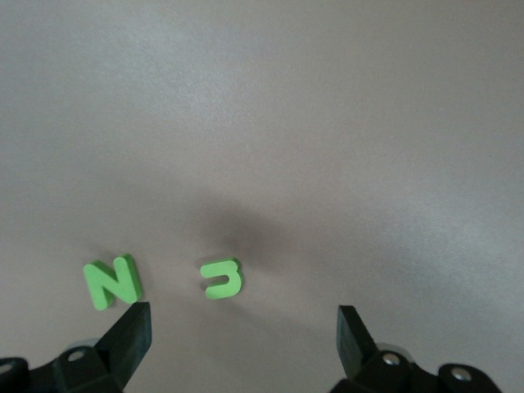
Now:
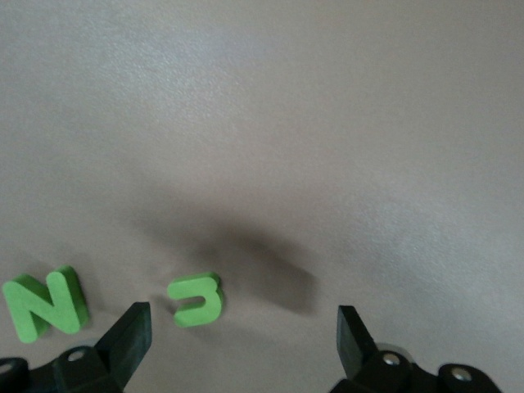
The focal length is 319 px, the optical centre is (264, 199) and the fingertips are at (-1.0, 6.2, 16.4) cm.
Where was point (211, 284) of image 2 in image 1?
[233, 266]
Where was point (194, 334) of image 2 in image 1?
[221, 304]
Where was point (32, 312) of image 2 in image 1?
[103, 287]
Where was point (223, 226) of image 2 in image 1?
[241, 221]
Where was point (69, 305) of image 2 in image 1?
[129, 282]
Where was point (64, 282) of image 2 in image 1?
[125, 264]
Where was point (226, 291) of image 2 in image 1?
[245, 272]
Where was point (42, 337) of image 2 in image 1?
[110, 307]
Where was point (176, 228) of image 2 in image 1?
[206, 223]
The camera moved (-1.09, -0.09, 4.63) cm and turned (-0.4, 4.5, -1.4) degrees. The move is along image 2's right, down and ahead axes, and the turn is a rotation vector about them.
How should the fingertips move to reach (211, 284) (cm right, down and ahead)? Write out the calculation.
Same point in image 1: (233, 266)
Lens distortion: small
With the camera's turn undone = (233, 266) rotated by (0.4, -4.5, 1.4) degrees = (206, 263)
Shift in y = 263 - 284 = -21 px
Pixels from centre = 263 - 199 = 64 px
Depth = (focal length · move down - pixels from centre · move ahead) / shift = (319 · (-0.09) - 64 · 4.63) / (-21) = (-28.71 - 296.32) / (-21) = -325.03 / (-21) = 15.5 cm
Right of the camera = (x - centre x) · depth / focal length = (211 - 264) · 15.5 / 319 = -2.6 cm
Down from the camera = (y - centre y) · depth / focal length = (284 - 199) · 15.5 / 319 = 4.1 cm
From the fingertips = (right, down, depth) - fingertips = (-2.6, 4.1, 15.5) - (-1.0, 6.2, 16.4) = (-1.6, -2.1, -0.9) cm
Between the fingers? no
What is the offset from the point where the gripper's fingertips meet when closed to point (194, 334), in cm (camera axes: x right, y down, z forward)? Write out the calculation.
Same point in image 1: (221, 304)
Lens distortion: small
With the camera's turn undone = (221, 304) rotated by (0.4, -4.5, 1.4) degrees = (193, 302)
Shift in y = 302 - 334 = -32 px
Pixels from centre = 302 - 199 = 103 px
Depth = (focal length · move down - pixels from centre · move ahead) / shift = (319 · (-0.09) - 103 · 4.63) / (-32) = (-28.71 - 476.89) / (-32) = -505.6 / (-32) = 15.8 cm
Right of the camera = (x - centre x) · depth / focal length = (194 - 264) · 15.8 / 319 = -3.5 cm
Down from the camera = (y - centre y) · depth / focal length = (334 - 199) · 15.8 / 319 = 6.7 cm
From the fingertips = (right, down, depth) - fingertips = (-3.5, 6.7, 15.8) - (-1.0, 6.2, 16.4) = (-2.5, 0.5, -0.6) cm
Between the fingers? maybe
